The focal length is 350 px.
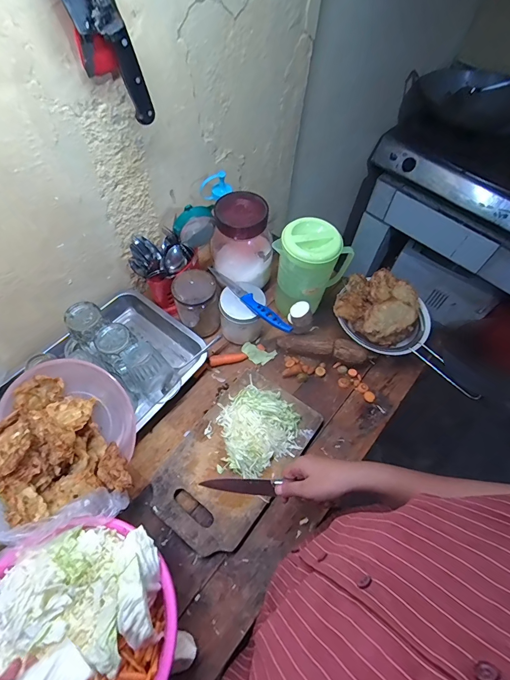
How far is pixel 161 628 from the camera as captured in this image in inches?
18.16

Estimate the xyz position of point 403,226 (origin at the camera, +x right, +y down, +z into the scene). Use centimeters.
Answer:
(58.6, -44.7, 139.0)

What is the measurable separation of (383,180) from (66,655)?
5.037ft

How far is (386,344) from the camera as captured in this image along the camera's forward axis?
714mm

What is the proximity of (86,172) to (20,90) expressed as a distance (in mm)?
134

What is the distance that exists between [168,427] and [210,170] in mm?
541

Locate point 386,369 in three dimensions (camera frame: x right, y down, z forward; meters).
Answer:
(0.277, 0.062, 0.744)

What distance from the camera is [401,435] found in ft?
4.483

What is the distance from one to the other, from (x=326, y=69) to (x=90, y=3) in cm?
106.7

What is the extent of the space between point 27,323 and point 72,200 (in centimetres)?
24.1

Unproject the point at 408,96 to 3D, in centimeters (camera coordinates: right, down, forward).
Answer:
(52.0, -82.2, 119.4)

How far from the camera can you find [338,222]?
5.356ft

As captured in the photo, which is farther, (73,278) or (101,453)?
(73,278)

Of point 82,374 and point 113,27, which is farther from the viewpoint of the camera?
point 82,374

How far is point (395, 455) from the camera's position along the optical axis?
1340 mm

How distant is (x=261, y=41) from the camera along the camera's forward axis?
0.664 meters

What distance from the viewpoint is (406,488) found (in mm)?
436

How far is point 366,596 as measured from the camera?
245mm

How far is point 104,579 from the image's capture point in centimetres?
45.2

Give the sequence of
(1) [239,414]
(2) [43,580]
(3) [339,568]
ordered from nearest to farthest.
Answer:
(3) [339,568], (2) [43,580], (1) [239,414]

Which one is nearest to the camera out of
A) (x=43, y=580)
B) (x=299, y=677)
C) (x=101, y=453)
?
(x=299, y=677)

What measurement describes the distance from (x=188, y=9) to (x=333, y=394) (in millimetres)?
677

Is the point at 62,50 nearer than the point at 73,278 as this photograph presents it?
Yes
